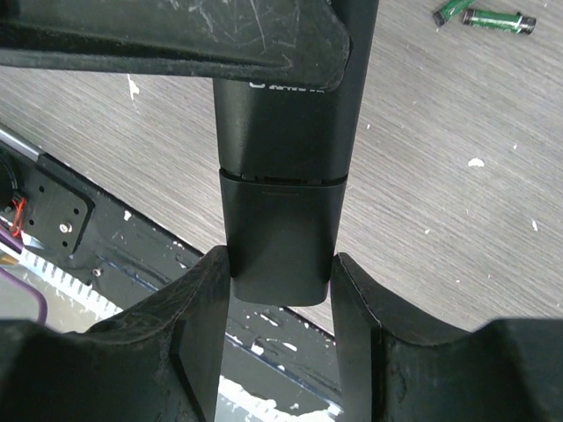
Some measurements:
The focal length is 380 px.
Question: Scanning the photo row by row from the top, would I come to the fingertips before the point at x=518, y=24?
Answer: No.

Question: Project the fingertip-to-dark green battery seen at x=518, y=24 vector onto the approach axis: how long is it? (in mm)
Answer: Approx. 164 millimeters.

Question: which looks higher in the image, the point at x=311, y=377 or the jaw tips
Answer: In the image, the jaw tips appear higher than the point at x=311, y=377.

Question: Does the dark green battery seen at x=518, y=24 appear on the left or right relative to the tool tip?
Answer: Right, that's it.

